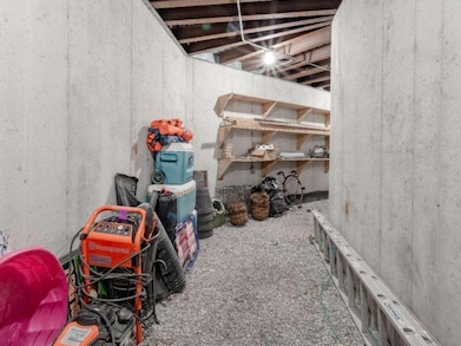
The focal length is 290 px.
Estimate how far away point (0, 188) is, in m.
1.645
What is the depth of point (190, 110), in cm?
436.3
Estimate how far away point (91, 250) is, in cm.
190.6
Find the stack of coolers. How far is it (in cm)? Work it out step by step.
Position in the image: (177, 197)
Endpoints: (170, 143), (185, 267)
Apparent size = sqrt((185 - 170)^2 + (267 - 143)^2) = 125 px
Physical size: about 132.7 cm
Distance = focal length * physical size / apparent size = 290 * 132.7 / 125 = 307.9 cm
